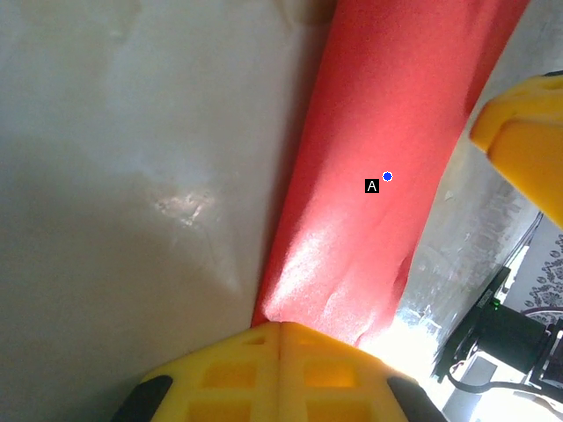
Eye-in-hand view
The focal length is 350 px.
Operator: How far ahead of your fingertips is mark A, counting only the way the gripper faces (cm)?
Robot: 3.0
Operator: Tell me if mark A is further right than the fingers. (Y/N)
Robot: Y
